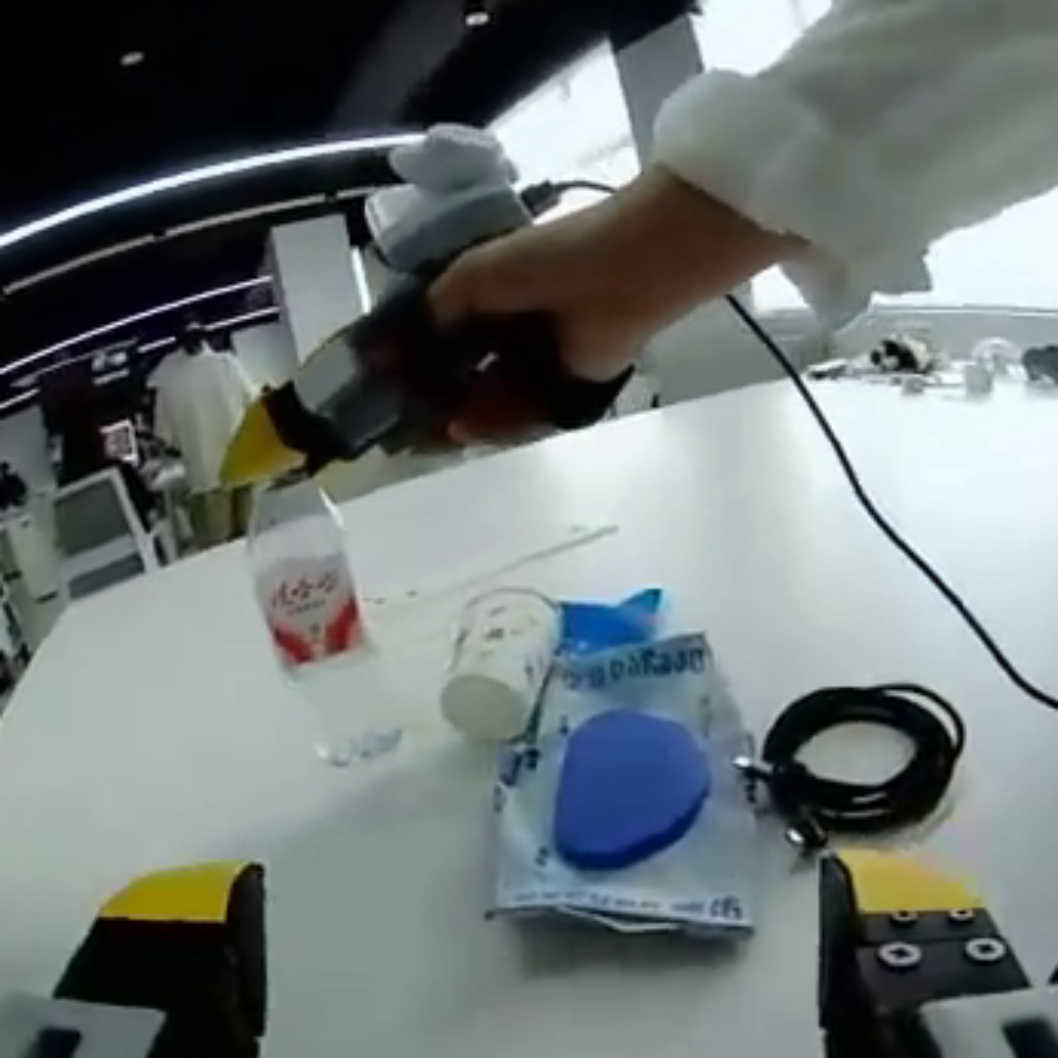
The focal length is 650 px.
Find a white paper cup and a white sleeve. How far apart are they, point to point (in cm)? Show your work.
White paper cup: at (504, 642), depth ≈ 37.3 cm
White sleeve: at (851, 127), depth ≈ 15.2 cm
Gap in the image plane ≈ 21.7 cm
Depth gap = 37.3 − 15.2 = 22.1 cm
Distance = √(gap in the image plane² + depth gap²) = √(21.7² + 22.1²) = 31.0 cm
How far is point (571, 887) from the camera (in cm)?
24.9
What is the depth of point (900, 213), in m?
0.166
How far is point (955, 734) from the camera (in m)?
0.288
